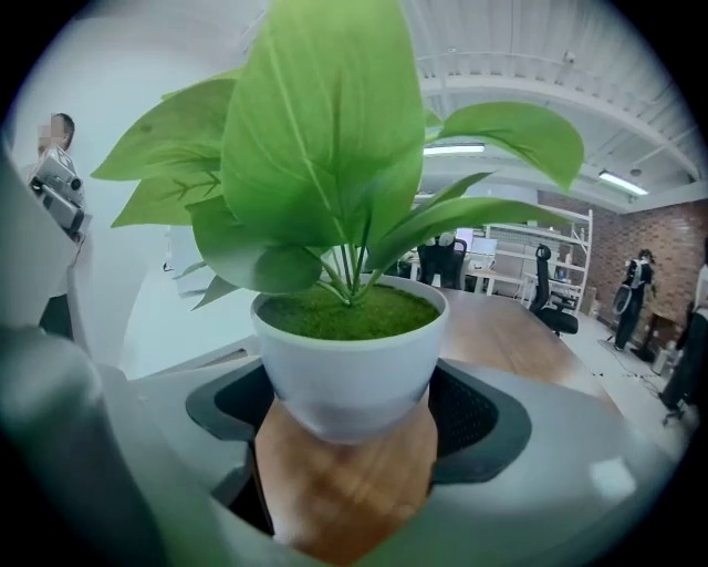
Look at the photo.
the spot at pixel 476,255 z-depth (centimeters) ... 182.7
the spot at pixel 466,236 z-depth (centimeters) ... 210.3
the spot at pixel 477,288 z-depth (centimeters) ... 225.0
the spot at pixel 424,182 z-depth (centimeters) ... 333.7
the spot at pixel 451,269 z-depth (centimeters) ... 149.5
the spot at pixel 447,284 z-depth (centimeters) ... 157.7
